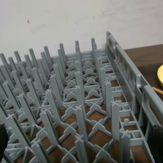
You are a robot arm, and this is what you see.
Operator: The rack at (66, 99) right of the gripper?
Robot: no
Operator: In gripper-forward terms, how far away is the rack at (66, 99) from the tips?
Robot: 0.238 meters in the pointing direction.
